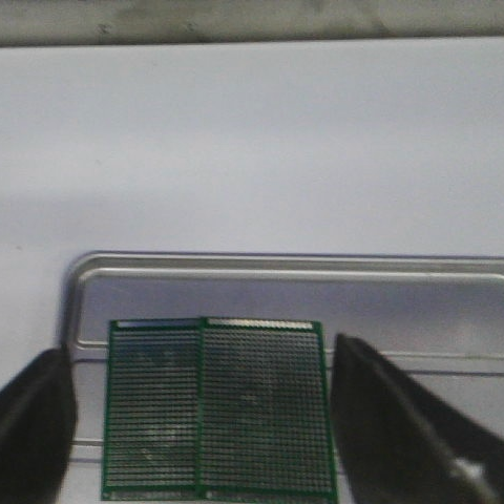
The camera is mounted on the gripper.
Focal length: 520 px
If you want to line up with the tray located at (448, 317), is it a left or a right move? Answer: Right
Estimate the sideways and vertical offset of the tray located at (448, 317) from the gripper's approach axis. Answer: Right by 12 cm and down by 5 cm
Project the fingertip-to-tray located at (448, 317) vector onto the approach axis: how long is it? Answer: Approximately 13 cm
